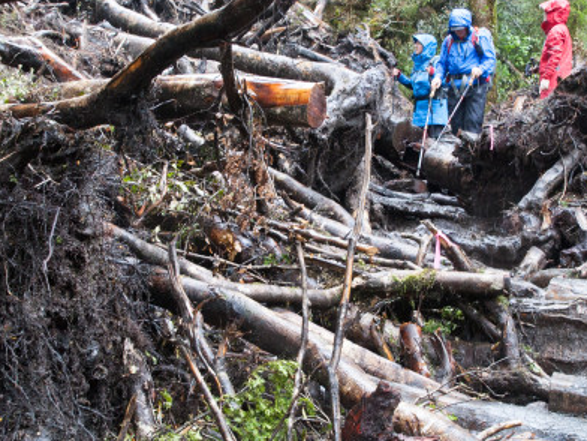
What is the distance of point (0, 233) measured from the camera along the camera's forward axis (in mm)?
3831

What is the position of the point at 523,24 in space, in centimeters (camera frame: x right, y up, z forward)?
(469, 396, 1740)

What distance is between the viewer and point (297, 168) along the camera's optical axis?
6978 millimetres

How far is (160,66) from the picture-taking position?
12.6ft

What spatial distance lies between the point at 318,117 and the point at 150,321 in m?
1.42

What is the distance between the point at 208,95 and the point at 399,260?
88.9 inches

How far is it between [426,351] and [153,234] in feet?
5.92

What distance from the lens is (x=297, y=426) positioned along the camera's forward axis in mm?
4214

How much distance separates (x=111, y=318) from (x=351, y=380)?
121cm

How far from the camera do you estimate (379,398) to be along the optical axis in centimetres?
334

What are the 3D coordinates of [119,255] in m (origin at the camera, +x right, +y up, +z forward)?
(-0.89, -0.18, 4.40)

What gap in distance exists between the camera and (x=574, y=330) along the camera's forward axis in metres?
5.10

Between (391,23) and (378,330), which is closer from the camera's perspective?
(378,330)

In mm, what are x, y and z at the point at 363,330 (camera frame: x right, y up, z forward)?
(422, -663, 5094)

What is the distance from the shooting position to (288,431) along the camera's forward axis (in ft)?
12.8

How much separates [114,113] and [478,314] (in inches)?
107

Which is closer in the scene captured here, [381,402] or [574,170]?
[381,402]

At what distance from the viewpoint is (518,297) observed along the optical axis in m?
5.43

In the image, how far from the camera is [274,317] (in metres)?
4.70

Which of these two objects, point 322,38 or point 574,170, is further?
point 322,38

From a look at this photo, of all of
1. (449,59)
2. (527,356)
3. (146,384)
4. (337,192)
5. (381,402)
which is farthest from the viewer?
(449,59)

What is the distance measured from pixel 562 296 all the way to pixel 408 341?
1048mm

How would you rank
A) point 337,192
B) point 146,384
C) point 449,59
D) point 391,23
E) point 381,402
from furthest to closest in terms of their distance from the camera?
point 391,23 > point 449,59 > point 337,192 > point 146,384 > point 381,402
